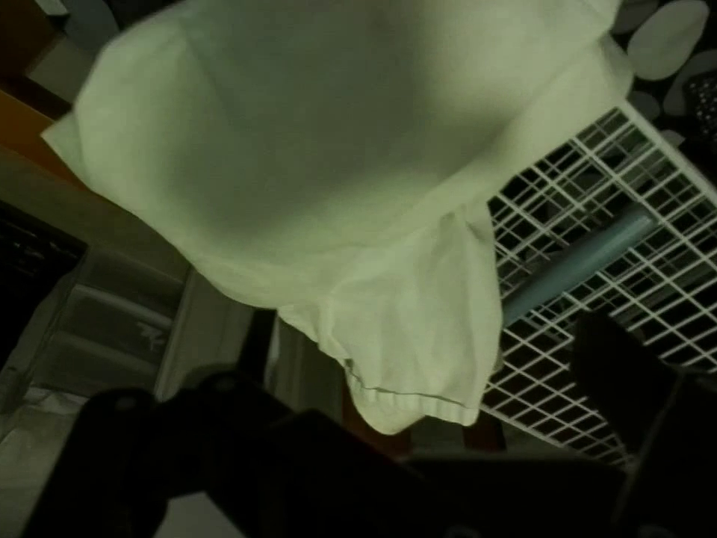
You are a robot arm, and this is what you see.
measured depth of the lint roller at column 578, row 264	13.8in.
the spot at column 78, row 36 or the spot at column 457, row 76 farther away	The spot at column 78, row 36.
range the spot at column 453, row 164 to the lint roller at column 578, row 264	4.4in.
nearer to lens (the spot at column 122, row 261 / the spot at column 520, row 155)	The spot at column 520, row 155.
the spot at column 453, row 164 depth (from camera)	11.9in.
